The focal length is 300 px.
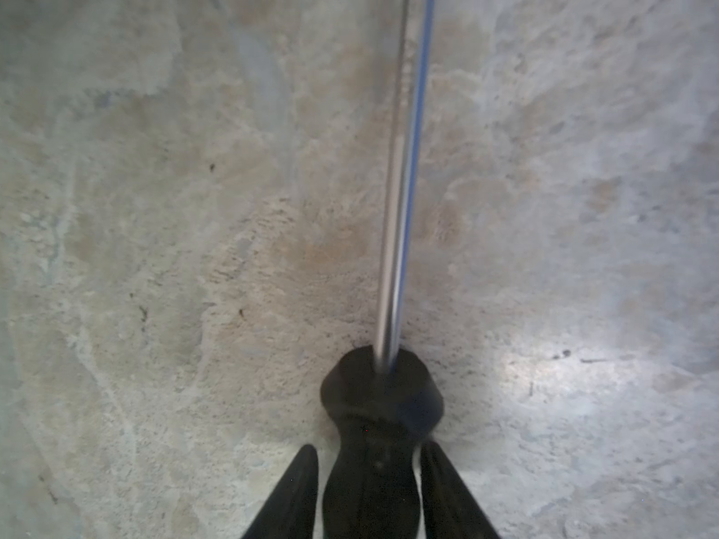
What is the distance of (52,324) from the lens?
10.7cm

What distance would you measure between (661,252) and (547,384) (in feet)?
0.128

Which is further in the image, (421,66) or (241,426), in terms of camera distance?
(241,426)

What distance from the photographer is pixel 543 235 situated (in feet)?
0.223

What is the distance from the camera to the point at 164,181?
8.4cm

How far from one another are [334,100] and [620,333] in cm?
8.6

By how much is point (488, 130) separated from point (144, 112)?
0.084 metres

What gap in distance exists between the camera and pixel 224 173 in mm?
80

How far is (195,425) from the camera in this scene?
4.22 inches

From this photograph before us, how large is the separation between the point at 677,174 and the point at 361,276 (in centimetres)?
7.1

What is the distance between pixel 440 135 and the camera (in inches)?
2.65

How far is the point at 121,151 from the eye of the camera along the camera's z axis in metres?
0.084

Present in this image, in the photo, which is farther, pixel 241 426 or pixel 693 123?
pixel 241 426

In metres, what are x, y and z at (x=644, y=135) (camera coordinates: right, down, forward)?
(0.058, -0.025, 0.059)

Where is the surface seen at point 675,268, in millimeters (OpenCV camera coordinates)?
(71, 0, 64)

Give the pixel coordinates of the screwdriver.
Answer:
(375,405)

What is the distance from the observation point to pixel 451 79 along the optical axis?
0.210 feet
